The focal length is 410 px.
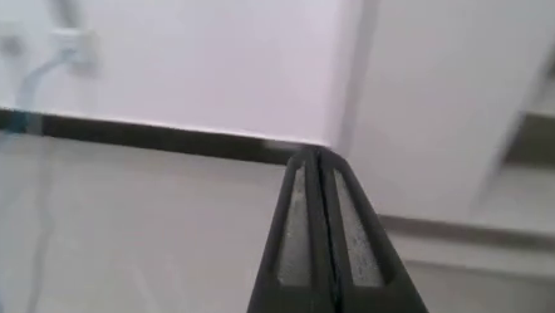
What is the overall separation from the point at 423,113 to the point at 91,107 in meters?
0.69

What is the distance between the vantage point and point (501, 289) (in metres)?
0.73

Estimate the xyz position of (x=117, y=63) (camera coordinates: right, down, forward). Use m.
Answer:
(-0.312, -0.180, 0.814)

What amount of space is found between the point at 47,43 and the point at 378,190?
67.7 cm

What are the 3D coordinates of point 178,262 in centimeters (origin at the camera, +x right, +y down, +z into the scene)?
(-17.9, 19.2, 73.8)

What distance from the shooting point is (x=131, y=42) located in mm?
784

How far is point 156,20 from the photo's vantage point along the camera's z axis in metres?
0.75

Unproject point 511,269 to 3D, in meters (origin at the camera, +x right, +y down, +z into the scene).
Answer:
(0.445, 0.215, 0.758)

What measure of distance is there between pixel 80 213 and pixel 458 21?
0.73 meters

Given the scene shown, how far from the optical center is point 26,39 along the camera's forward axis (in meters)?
0.80

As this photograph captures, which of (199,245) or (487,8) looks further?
(199,245)

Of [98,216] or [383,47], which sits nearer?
[383,47]

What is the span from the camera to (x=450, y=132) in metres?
0.55

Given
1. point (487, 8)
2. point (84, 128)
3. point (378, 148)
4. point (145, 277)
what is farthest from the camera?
point (84, 128)

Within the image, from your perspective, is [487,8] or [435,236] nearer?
[487,8]

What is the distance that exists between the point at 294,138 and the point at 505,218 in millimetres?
425

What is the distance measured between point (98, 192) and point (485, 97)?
72.5 centimetres

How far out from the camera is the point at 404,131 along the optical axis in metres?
0.56

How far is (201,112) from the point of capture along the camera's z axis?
86.1cm

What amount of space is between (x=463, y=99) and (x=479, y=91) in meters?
0.02

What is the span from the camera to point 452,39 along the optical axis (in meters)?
0.47

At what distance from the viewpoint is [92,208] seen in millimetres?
817

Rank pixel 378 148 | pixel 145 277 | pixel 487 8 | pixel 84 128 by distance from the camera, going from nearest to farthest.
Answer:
pixel 487 8 < pixel 378 148 < pixel 145 277 < pixel 84 128
